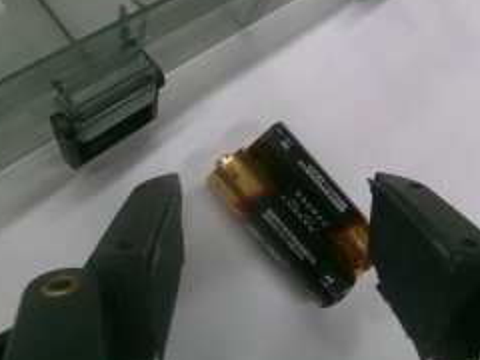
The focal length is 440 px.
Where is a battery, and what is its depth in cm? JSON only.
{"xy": [267, 179], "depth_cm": 12.1}
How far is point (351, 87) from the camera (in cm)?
15.3
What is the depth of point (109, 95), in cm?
9.3
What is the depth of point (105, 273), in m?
0.07
